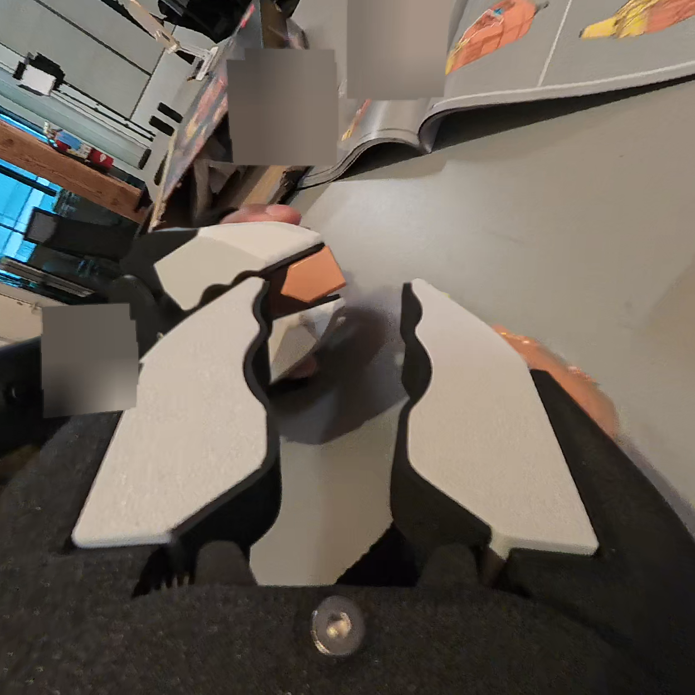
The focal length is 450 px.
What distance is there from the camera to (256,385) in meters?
0.101

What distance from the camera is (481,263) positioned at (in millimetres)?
221

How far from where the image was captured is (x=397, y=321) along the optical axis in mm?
254

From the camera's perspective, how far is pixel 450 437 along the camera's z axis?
8.0 cm

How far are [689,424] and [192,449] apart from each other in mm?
144

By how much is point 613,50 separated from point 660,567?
217mm

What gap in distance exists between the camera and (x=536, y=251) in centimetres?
19.9

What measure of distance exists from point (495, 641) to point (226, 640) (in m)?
0.029

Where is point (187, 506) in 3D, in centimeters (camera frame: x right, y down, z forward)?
(-2.4, 2.3, 6.8)

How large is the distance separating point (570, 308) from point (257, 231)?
12.7cm

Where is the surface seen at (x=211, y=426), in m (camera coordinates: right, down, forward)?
(-0.024, 0.013, 0.080)

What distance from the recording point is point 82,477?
0.232ft

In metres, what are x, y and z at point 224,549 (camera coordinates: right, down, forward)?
(-0.016, 0.027, 0.062)

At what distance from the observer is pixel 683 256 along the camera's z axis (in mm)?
154

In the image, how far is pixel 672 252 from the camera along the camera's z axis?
0.514 feet

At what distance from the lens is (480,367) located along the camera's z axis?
0.096m
